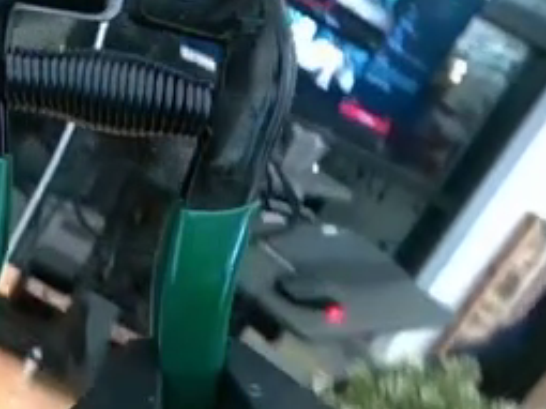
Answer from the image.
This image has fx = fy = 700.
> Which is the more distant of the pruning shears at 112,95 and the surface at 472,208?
surface at 472,208
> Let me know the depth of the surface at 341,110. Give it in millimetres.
1415
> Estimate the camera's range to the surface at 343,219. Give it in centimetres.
160.0
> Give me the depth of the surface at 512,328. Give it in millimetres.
702
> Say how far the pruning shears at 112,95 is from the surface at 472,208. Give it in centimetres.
383.4
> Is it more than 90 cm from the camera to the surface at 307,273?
yes
